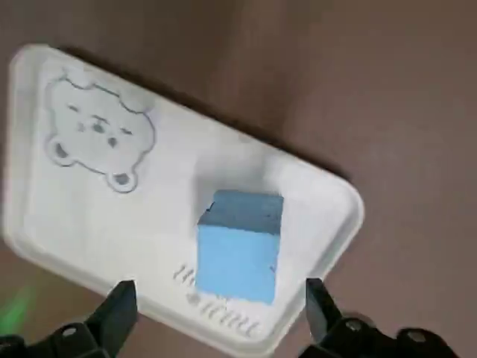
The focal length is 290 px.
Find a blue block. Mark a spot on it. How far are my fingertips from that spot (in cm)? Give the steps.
Where the fingertips would meet: at (223, 281), depth ≈ 15.6 cm
Blue block: at (236, 259), depth ≈ 21.0 cm
Forward = object depth - fingertip depth = 21.0 - 15.6 = 5.4 cm
Right of the fingertips ≈ 0.6 cm
Down from the fingertips ≈ 0.3 cm
Straight-line distance = √(forward² + right² + down²) = √(5.4² + 0.6² + 0.3²) = 5.4 cm
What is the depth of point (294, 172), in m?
0.246
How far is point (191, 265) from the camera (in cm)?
30.2
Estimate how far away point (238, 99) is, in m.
0.234
